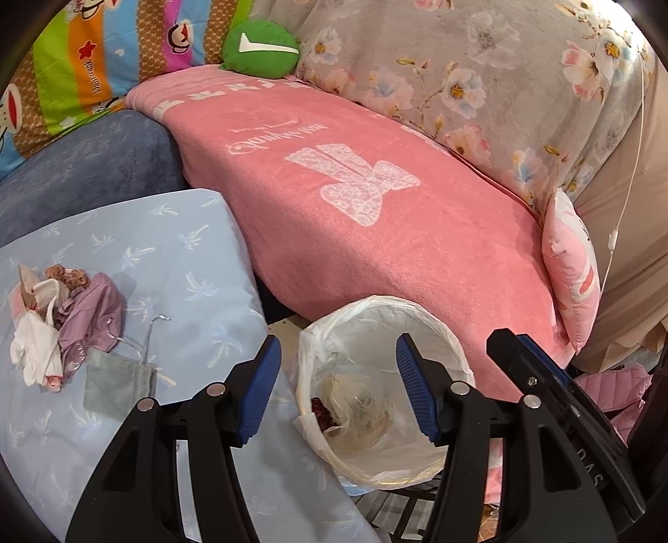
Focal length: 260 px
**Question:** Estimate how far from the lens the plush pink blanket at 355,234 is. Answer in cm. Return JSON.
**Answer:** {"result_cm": 38.0}

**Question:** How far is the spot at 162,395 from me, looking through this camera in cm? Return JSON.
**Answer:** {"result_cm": 19.9}

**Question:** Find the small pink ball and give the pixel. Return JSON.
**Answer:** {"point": null}

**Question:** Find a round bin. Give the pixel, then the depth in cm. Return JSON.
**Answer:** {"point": [455, 355], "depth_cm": 33.5}

